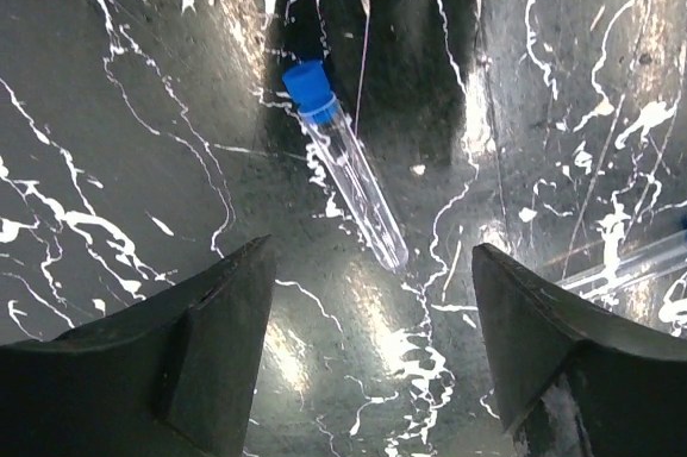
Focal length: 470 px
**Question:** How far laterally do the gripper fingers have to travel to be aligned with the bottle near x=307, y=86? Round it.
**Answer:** Left by 2 cm.

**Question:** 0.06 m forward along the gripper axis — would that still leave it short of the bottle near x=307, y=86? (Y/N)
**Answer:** N.

